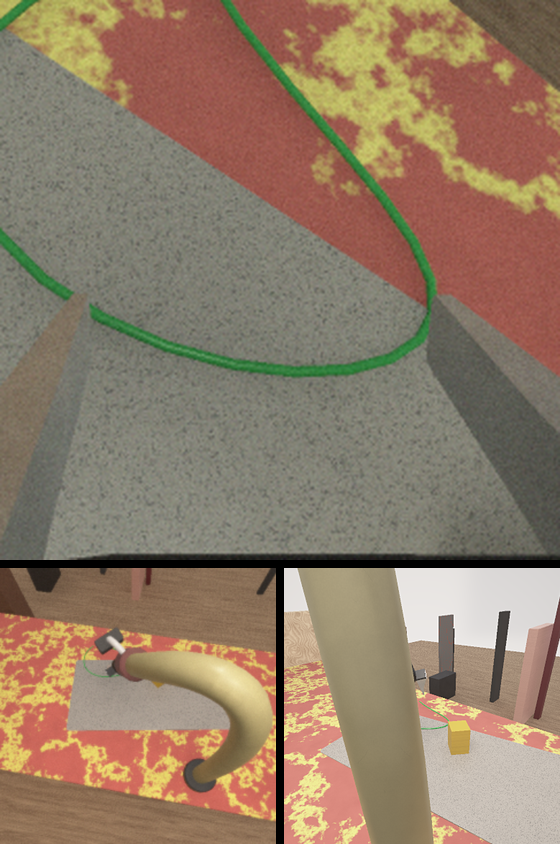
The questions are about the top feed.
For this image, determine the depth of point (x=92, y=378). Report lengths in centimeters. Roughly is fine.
25
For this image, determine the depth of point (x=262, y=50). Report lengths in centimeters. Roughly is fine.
32
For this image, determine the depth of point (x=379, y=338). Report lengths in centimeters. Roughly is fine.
29
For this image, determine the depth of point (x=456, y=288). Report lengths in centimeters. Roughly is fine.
31
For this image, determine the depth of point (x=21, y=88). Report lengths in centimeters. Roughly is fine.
28
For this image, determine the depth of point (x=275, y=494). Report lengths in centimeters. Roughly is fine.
26
